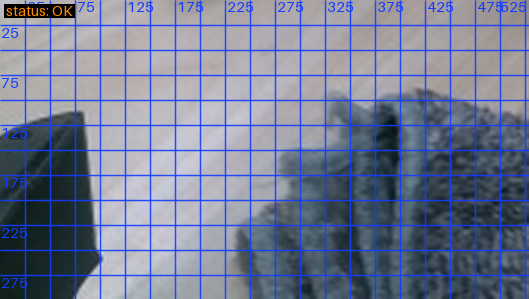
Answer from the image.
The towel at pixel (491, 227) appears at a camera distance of 4.8 inches.
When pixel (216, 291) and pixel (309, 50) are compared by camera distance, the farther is pixel (309, 50).
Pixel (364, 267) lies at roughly 4.4 inches from the camera.
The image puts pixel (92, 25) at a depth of 6.4 inches.
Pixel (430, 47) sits 7.0 inches from the camera.
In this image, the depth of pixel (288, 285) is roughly 5.0 inches.
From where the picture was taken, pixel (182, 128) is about 6.0 inches away.
